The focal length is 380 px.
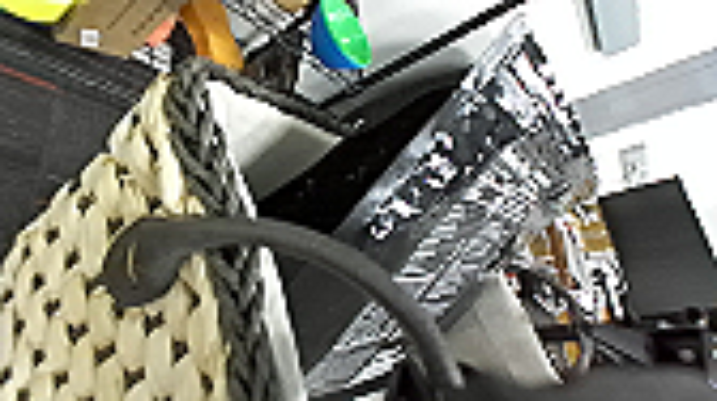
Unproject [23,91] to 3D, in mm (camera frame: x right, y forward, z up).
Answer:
(-769, 884, 278)

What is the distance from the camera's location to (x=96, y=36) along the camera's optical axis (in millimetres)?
780

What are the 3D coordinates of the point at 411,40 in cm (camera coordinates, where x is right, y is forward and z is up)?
(19.3, 126.7, 56.6)

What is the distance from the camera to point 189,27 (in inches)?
40.04

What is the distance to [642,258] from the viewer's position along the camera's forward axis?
68.91 inches

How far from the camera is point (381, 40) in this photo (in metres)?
1.26

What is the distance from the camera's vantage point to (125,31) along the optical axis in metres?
0.79

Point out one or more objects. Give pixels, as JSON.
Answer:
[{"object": "dark handle", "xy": [266, 241]}]

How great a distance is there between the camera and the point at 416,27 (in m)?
1.23

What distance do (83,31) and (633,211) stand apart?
2161 mm

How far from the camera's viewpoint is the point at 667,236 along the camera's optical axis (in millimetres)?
1715

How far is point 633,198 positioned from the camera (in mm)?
1801
